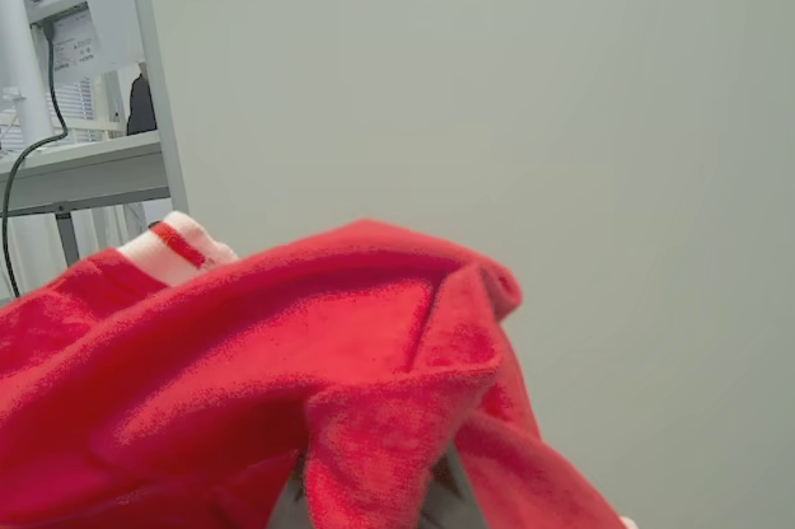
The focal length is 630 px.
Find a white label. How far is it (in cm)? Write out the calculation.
Location: (78, 33)
Edge pixels: (75, 13), (75, 80)
Size in the image = 80 - 13 = 67 px
Physical size ≈ 10.6 cm
Distance = focal length · physical size / size in the image = 630 · 10.6 / 67 = 99.7 cm
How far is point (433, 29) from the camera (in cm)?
66.3
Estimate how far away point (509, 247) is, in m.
0.68
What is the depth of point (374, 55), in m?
0.69
